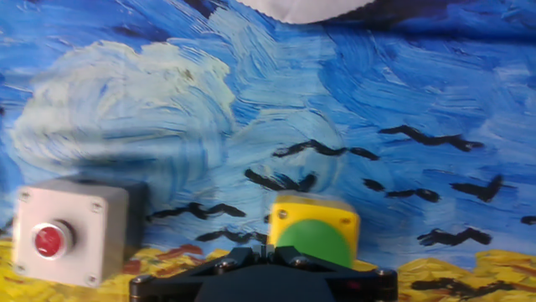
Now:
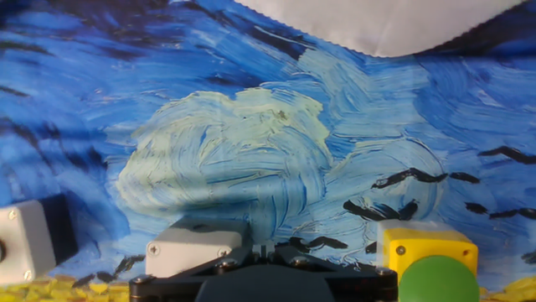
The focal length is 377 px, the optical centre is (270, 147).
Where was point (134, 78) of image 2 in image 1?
[38, 22]
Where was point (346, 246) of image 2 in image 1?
[244, 214]
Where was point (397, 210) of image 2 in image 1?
[297, 181]
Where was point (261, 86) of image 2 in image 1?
[168, 42]
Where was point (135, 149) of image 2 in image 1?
[31, 96]
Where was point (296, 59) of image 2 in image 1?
[206, 17]
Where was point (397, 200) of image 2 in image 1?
[296, 171]
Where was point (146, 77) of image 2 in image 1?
[51, 22]
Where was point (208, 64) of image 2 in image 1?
[116, 13]
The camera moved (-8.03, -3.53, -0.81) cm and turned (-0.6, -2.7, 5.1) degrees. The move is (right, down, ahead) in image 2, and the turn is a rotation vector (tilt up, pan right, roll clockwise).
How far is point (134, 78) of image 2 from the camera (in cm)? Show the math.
Same point in image 1: (38, 22)
Lens distortion: small
With the camera's turn undone = (38, 22) rotated by (0.6, 2.7, -5.1) degrees = (51, 41)
Parallax in x = 51 − 134 = -83 px
Pixels from centre = 51 − 270 = -219 px
Depth = (focal length × move right − pixels from centre × move ahead) / parallax = (377 × (-8.03) − (-219) × (-0.81)) / (-83) = (-3027.31 − 177.39) / (-83) = -3204.7 / (-83) = 38.6 cm
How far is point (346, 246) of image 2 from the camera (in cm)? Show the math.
Same point in image 1: (244, 214)
Lens distortion: small
With the camera's turn undone = (244, 214) rotated by (0.6, 2.7, -5.1) degrees = (268, 211)
Parallax in x = 268 − 346 = -78 px
Pixels from centre = 268 − 270 = -2 px
Depth = (focal length × move right − pixels from centre × move ahead) / parallax = (377 × (-8.03) − (-2) × (-0.81)) / (-78) = (-3027.31 − 1.62) / (-78) = -3028.93 / (-78) = 38.8 cm
